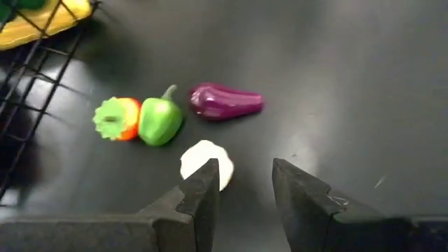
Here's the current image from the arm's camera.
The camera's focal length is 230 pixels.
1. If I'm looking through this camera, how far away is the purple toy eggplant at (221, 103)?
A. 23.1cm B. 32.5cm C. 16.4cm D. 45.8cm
C
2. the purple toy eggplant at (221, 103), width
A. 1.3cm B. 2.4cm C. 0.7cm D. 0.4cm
B
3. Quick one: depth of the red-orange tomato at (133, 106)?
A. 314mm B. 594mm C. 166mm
C
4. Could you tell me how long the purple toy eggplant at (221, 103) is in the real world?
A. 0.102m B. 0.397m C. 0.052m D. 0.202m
C
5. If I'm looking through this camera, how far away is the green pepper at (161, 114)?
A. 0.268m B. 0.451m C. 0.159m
C
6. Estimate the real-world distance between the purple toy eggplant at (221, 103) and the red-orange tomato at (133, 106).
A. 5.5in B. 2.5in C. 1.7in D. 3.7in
B
